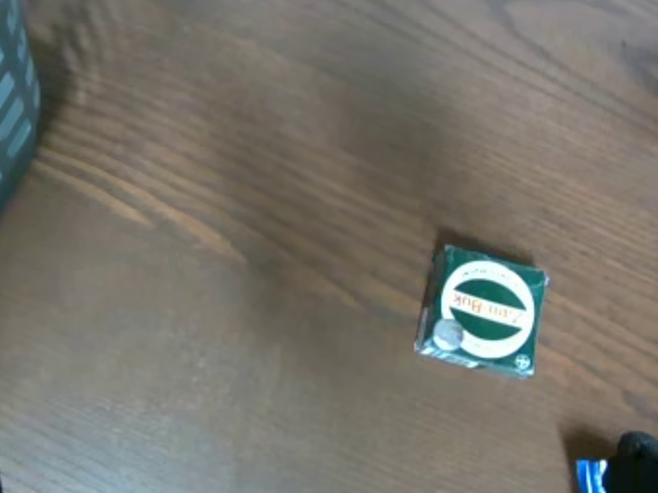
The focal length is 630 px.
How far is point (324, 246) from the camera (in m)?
0.39
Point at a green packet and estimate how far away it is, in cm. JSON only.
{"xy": [482, 294], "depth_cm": 35.8}
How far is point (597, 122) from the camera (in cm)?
43.4
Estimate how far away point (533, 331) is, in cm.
35.7
